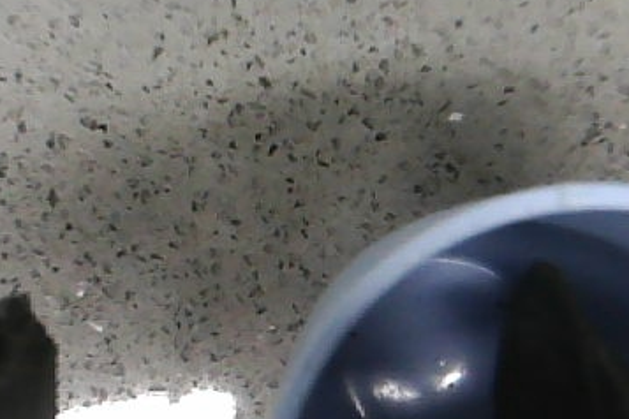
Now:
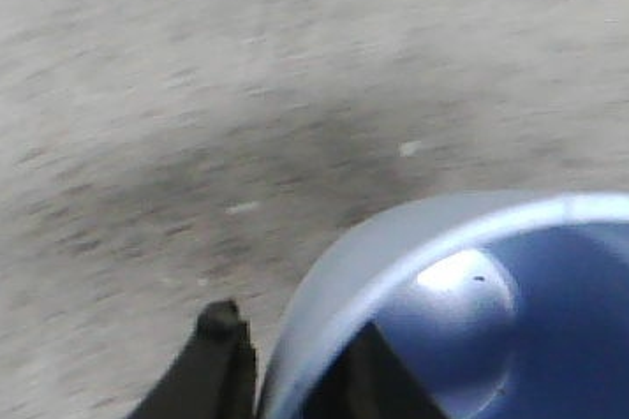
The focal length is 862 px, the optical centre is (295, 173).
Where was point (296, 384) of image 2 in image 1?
moved
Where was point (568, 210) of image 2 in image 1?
moved
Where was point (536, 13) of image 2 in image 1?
out of view
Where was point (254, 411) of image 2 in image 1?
on the gripper
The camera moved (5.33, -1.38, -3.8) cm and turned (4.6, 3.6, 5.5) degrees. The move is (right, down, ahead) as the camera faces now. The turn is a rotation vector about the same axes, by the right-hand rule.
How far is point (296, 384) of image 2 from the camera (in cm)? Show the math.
In image 1: it moved, so can't triangulate
Depth by eye ≈ 9.8 cm
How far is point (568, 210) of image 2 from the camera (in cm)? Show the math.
In image 1: it moved, so can't triangulate
Depth by eye ≈ 9.8 cm
